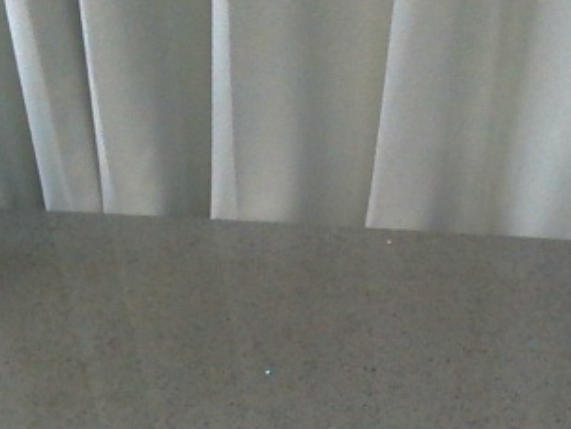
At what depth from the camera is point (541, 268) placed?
0.653 m

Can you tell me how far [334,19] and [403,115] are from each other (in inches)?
3.99

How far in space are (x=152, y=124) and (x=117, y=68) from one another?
0.062 metres

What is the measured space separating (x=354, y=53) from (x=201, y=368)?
12.58 inches

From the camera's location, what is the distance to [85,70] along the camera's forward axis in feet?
2.408

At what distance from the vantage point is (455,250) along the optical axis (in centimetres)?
69.9

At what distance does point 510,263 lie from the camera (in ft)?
2.191

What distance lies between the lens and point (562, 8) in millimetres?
623

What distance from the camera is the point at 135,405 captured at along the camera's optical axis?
50.1cm

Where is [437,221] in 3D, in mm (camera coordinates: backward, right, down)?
(-729, 149, 8)

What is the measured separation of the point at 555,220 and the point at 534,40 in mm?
164

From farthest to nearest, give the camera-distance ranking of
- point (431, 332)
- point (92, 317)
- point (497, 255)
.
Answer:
point (497, 255) > point (92, 317) > point (431, 332)

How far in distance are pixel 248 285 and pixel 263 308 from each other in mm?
41

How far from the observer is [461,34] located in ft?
2.109

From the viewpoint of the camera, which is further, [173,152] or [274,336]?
[173,152]

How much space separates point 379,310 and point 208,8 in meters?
0.305

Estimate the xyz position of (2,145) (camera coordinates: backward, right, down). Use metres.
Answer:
(-0.810, -0.288, -0.068)

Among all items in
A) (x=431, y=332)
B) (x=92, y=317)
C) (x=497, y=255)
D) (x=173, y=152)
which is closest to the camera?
(x=431, y=332)

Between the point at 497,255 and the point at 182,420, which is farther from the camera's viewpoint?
the point at 497,255

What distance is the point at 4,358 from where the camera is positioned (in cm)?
56.3

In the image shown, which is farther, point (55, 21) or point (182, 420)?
point (55, 21)

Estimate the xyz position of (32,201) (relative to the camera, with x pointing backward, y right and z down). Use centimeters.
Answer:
(-83.6, -26.9, -1.1)

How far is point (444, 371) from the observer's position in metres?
0.516
